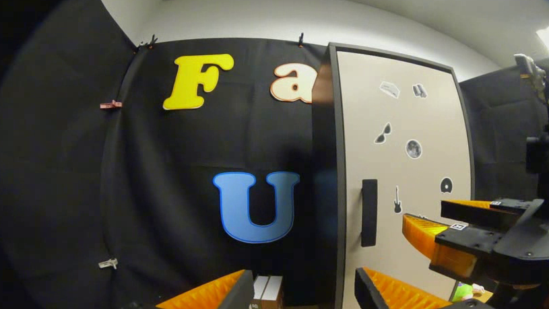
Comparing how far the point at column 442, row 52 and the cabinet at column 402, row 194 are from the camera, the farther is the point at column 442, row 52.
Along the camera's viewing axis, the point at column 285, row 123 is 874 millimeters out.
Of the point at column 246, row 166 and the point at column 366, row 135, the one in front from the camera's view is the point at column 366, row 135.
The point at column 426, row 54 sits 1060 millimeters from the camera.
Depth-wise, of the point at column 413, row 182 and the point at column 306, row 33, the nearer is the point at column 413, row 182.
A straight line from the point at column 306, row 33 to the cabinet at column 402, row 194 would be 1065 millimeters long.
